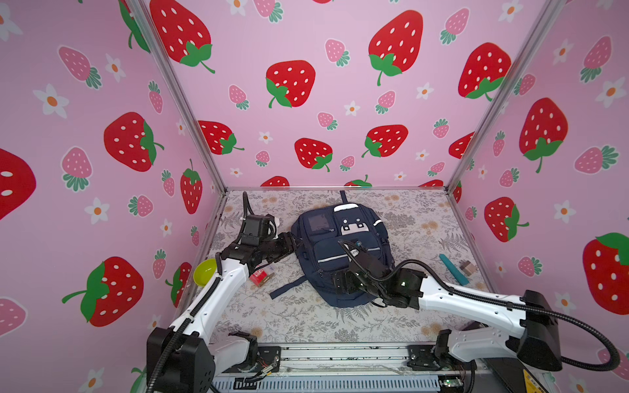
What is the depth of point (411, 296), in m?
0.516
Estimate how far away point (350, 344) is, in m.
0.784
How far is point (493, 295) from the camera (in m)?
0.460
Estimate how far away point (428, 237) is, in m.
1.057
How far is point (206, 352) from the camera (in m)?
0.416
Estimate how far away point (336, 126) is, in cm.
102.4
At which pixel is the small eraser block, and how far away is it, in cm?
(469, 268), 93.4 cm
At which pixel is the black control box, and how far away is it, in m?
(507, 372), 0.699 m
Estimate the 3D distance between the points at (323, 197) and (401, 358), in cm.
74.2
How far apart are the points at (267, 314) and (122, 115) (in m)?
0.751
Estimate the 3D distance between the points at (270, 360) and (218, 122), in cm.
90.4
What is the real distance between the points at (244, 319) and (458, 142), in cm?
115.4
